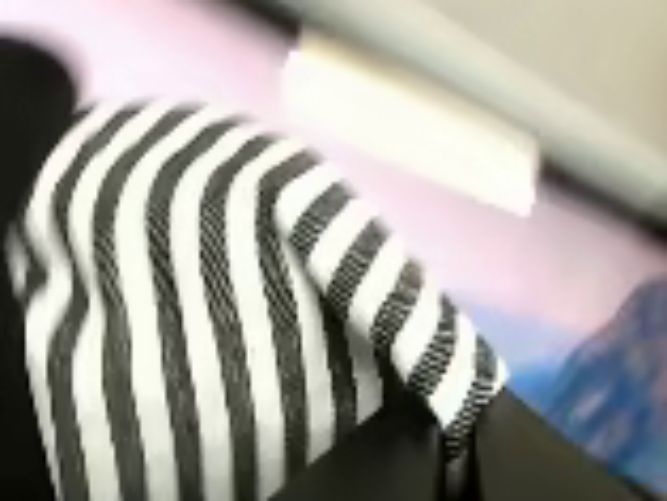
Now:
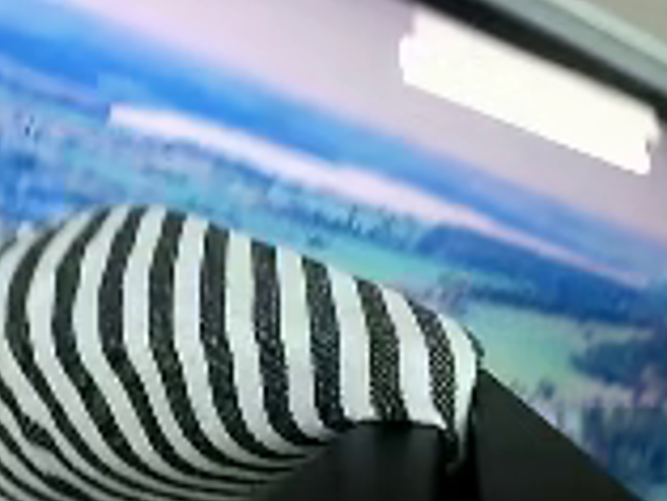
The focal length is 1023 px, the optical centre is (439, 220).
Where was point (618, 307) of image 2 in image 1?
hidden
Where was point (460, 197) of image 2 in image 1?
hidden
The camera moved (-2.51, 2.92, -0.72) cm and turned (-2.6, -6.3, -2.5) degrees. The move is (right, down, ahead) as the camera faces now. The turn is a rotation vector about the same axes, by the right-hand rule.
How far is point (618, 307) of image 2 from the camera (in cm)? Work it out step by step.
Same point in image 1: hidden, so can't triangulate
Depth by eye ~ 72.8 cm
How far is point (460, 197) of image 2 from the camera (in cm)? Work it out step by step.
Same point in image 1: hidden, so can't triangulate
Depth by eye ~ 67.5 cm
